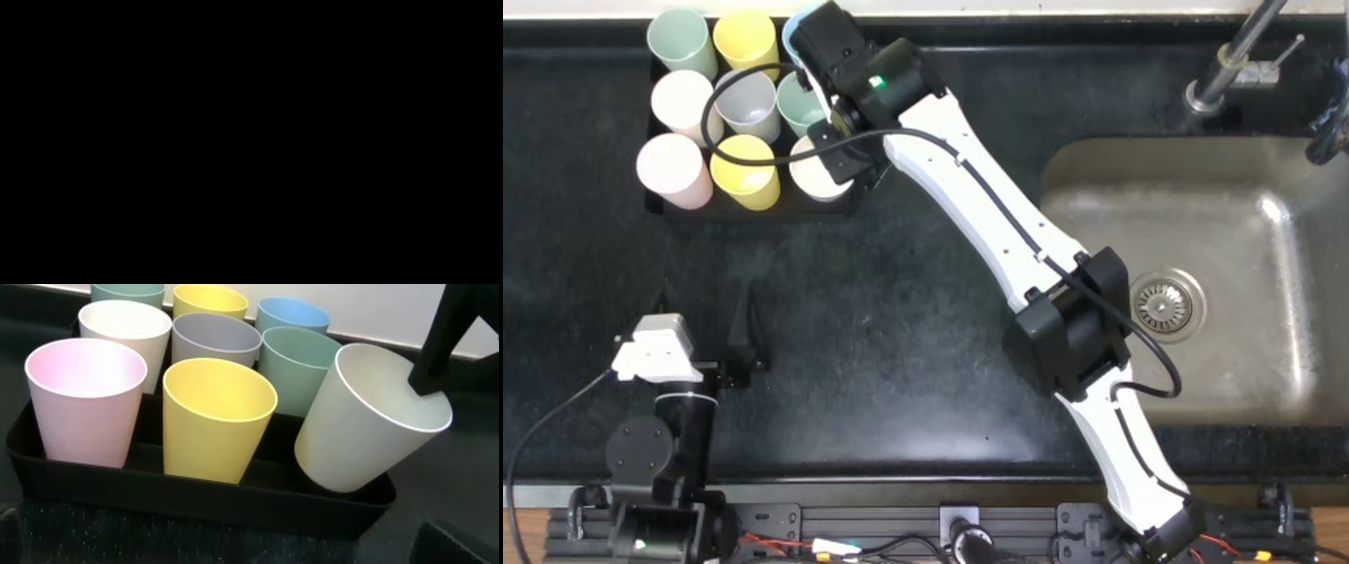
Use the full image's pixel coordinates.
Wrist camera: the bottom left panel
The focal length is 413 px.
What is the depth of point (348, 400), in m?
0.249
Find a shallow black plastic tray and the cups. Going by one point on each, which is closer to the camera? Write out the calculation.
Shallow black plastic tray: at (180, 497), depth ≈ 27.6 cm
Cups: at (219, 420), depth ≈ 24.7 cm
Comparison: 24.7 < 27.6
Closer: cups
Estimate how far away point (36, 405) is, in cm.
26.7
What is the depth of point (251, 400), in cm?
30.6
